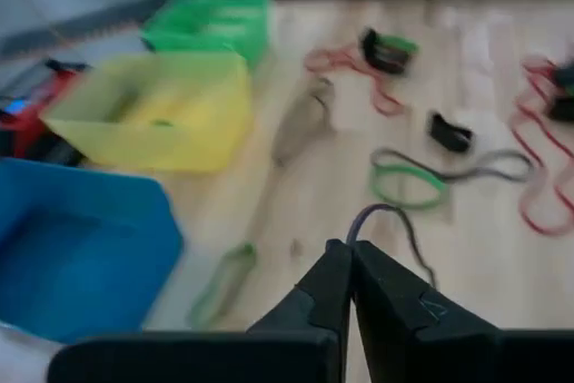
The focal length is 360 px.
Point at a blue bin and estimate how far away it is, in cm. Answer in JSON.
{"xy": [72, 239], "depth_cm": 33.7}
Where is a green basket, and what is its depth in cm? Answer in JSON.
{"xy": [206, 22], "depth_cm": 54.9}
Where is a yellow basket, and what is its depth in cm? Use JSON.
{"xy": [154, 111], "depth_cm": 45.2}
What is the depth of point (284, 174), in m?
0.361
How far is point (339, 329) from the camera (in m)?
0.059
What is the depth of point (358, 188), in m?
0.337
